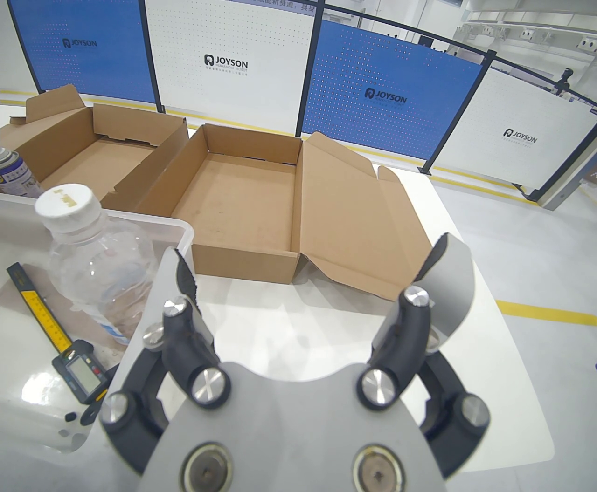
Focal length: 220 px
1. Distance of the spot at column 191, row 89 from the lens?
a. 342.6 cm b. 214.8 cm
b. 214.8 cm
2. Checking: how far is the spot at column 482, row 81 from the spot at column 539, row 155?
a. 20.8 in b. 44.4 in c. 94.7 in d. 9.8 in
b. 44.4 in
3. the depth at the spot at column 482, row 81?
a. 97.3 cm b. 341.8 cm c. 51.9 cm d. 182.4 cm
d. 182.4 cm
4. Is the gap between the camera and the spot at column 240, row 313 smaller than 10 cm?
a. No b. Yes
a. No
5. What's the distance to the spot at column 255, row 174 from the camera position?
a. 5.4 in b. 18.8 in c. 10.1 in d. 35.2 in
b. 18.8 in
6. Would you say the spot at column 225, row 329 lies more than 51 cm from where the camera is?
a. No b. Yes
a. No
